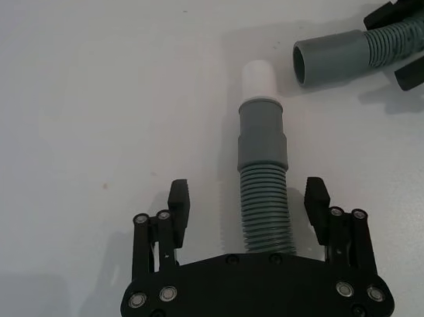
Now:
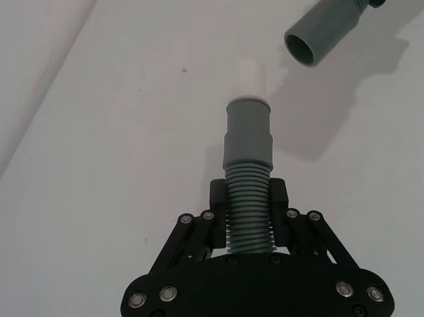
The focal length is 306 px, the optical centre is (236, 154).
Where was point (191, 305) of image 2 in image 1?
on the gripper
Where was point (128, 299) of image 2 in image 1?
on the gripper
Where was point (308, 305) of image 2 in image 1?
on the gripper
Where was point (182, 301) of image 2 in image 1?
on the gripper
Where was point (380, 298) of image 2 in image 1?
on the gripper
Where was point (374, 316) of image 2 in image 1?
on the gripper
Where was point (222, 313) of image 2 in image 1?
on the gripper
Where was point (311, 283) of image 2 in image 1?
on the gripper
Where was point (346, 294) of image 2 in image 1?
on the gripper
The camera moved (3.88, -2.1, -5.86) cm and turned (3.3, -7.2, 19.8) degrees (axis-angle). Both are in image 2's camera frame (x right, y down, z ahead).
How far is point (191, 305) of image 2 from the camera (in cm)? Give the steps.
Same point in image 1: it moves with the camera, so can't triangulate
Estimated depth ≈ 9.4 cm
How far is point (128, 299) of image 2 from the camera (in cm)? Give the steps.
Same point in image 1: it moves with the camera, so can't triangulate
Estimated depth ≈ 9.8 cm
